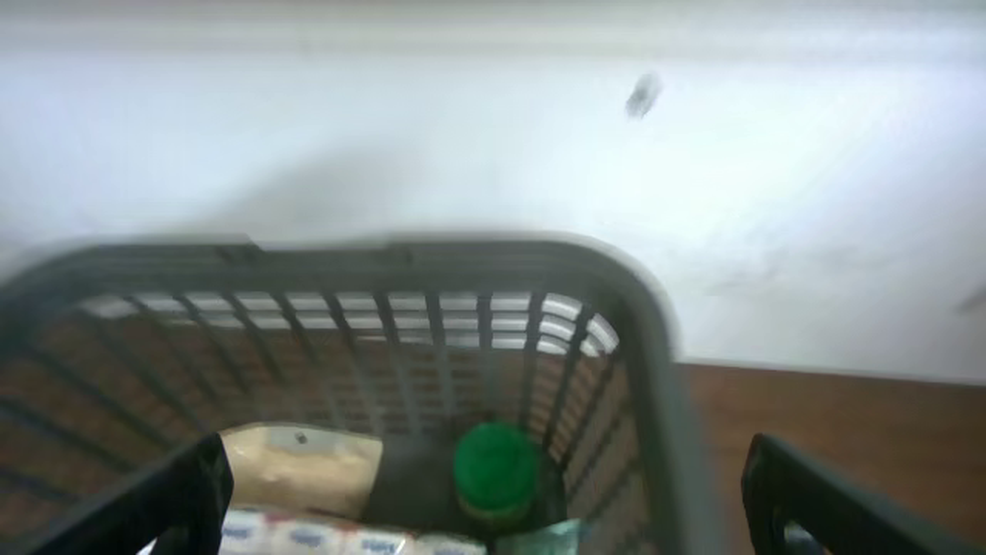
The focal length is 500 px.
jaw tip to the basket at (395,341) distance - 30.9 cm
Euclidean distance to the green jar from fingertips - 36.8 cm
